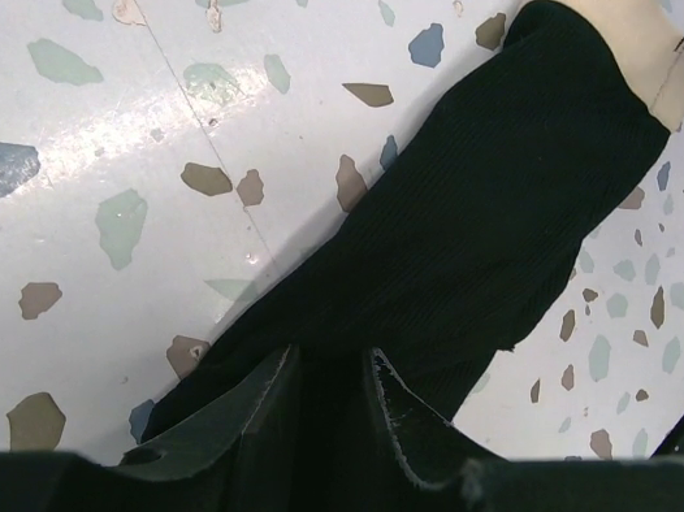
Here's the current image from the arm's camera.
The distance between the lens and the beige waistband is 19.3 centimetres.
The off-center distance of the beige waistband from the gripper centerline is 12.6 centimetres right.
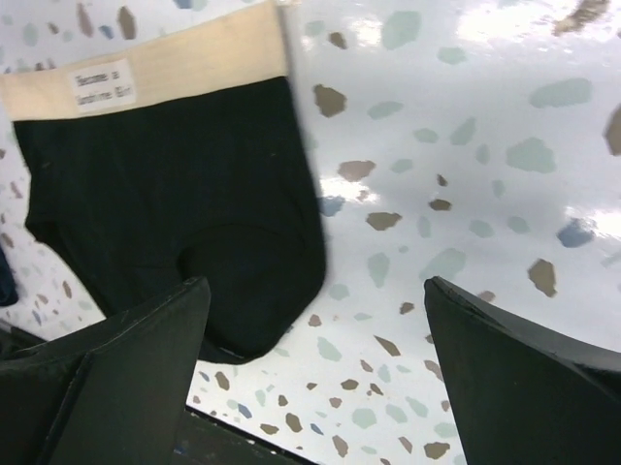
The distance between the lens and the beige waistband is 21.1 centimetres.
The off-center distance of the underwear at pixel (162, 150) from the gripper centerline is 10.5 centimetres left.
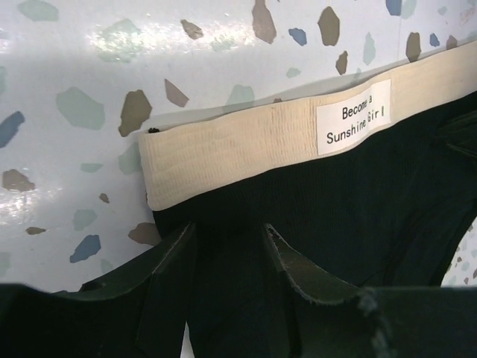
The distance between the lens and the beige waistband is 13.6 centimetres.
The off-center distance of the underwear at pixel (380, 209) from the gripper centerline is 10.8 centimetres right.
